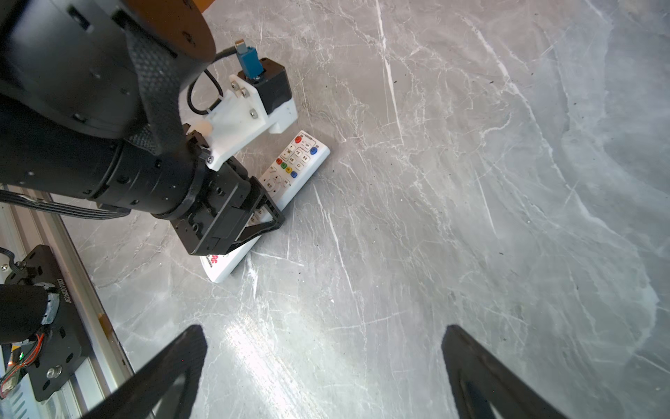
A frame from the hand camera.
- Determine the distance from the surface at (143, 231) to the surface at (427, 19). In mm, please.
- ~483 mm
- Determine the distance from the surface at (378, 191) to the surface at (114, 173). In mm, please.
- ~221 mm
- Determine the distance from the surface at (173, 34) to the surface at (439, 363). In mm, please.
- ~275 mm
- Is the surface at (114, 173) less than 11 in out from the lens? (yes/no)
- yes
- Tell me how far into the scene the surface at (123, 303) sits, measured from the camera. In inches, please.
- ~11.6 in
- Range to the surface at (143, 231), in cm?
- ~32.4 cm
